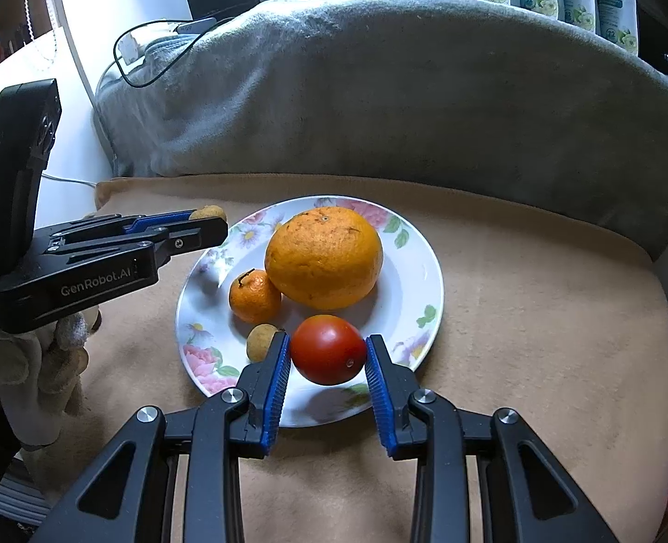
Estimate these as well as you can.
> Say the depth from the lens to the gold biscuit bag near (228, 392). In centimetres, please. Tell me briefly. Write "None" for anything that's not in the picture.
None
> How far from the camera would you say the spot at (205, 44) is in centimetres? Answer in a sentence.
The z-distance from the camera to the spot at (205, 44) is 19.7 centimeters.
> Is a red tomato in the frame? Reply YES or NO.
YES.
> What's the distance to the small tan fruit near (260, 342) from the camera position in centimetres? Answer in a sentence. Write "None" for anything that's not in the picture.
The depth of the small tan fruit near (260, 342) is 16.2 centimeters.
